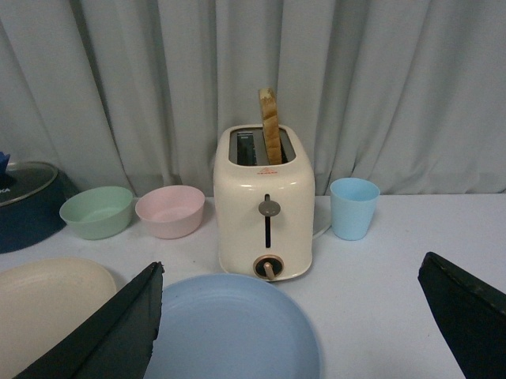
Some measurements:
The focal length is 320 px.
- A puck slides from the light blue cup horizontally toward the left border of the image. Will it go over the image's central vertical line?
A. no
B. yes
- B
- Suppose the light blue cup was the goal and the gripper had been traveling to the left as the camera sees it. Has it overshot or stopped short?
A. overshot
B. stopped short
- A
